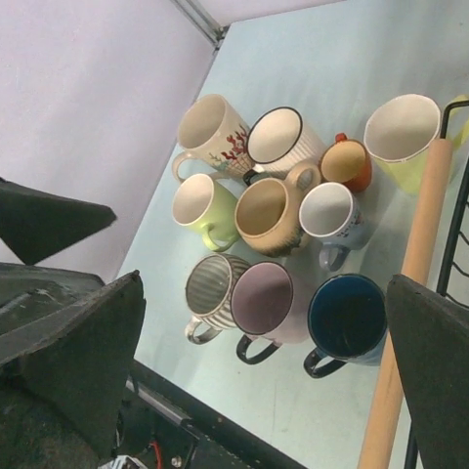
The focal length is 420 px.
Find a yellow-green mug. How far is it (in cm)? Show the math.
Pixel: (202, 199)
Edges: (193, 231), (227, 189)
Size in the image = √((227 - 193)² + (231 - 189)²) = 54 px
Actual size ≈ 7.7 cm
Distance = focal length × actual size / size in the image = 420 × 7.7 / 54 = 59.9 cm
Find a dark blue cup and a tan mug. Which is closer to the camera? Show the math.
Dark blue cup: pixel (346, 312), depth ≈ 48.0 cm
Tan mug: pixel (266, 215), depth ≈ 56.5 cm
Comparison: 48.0 < 56.5
Closer to the camera: dark blue cup
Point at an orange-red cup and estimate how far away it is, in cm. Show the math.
Pixel: (346, 158)
Edges: (324, 151), (371, 175)
Size in the image = √((371 - 324)² + (175 - 151)²) = 53 px
Actual size ≈ 7.0 cm
Distance = focal length × actual size / size in the image = 420 × 7.0 / 53 = 55.5 cm
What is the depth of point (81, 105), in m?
0.776
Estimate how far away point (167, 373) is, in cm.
64.8
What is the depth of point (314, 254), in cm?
57.9
